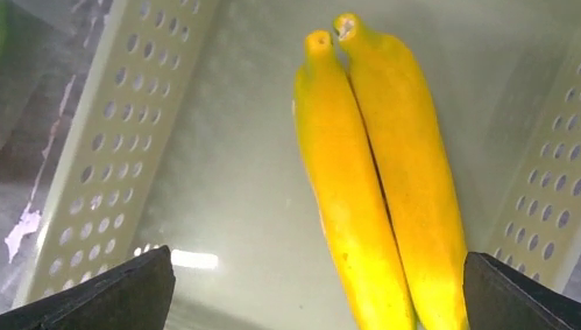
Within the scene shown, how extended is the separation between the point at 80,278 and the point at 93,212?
0.115ft

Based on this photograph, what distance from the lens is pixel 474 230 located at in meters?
0.28

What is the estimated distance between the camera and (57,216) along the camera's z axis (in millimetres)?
216

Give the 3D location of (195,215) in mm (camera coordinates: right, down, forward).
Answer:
(-54, 29, 293)

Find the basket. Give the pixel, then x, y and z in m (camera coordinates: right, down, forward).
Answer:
(557,189), at (0.122, 0.011, 0.220)

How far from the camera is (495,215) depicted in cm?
27.3

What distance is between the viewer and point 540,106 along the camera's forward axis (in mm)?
268

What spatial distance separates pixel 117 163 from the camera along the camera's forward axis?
0.25m

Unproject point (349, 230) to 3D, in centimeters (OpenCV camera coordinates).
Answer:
(3.0, 3.2, 24.6)

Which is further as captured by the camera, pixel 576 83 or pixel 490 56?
pixel 490 56

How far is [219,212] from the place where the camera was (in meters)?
0.29

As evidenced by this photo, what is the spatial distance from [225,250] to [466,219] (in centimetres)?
13.8

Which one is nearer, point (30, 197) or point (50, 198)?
point (50, 198)

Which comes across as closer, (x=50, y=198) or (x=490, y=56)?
(x=50, y=198)

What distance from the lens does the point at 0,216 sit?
0.31 meters

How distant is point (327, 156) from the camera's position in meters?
0.25

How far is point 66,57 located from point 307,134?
0.15 m

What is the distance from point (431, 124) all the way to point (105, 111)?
14.8 centimetres
